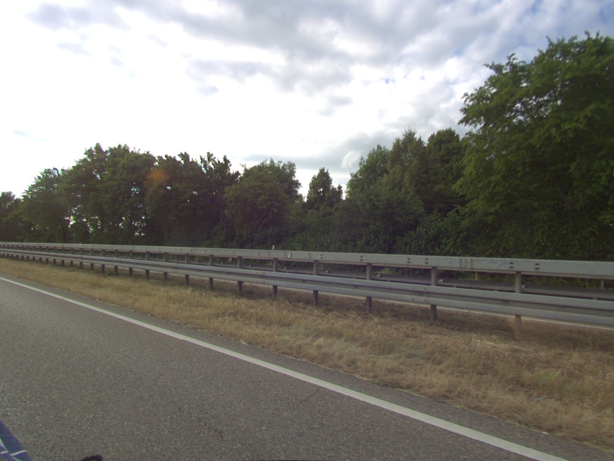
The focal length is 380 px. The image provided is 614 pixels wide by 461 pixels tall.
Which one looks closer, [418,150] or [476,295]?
[476,295]

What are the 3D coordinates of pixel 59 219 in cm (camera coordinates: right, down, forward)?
(-3382, -148, 5091)

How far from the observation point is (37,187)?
51.2 meters

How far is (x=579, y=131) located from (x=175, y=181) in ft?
94.2

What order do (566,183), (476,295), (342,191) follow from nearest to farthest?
1. (476,295)
2. (566,183)
3. (342,191)

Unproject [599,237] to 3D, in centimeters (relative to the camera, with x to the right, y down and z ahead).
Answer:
(1160, 30, 1576)

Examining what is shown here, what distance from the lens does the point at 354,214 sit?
81.2 feet

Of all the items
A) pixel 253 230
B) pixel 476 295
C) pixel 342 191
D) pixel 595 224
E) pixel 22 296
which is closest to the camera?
pixel 476 295

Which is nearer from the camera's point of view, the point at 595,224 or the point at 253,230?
the point at 595,224

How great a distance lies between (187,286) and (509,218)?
48.3 feet

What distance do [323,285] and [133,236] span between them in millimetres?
38374

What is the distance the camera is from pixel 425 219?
23.3 m

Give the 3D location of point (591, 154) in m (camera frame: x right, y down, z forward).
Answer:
(10.76, -2.80, 15.00)

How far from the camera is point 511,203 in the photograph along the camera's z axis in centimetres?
1788

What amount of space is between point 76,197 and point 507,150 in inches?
1928

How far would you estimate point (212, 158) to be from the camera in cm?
3254

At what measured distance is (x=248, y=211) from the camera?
91.7ft

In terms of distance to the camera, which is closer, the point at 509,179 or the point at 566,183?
the point at 509,179

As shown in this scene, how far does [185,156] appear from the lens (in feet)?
116

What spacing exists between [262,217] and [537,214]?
17522 mm

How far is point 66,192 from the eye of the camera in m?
42.3

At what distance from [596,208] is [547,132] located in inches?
165

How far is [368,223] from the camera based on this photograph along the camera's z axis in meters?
23.0
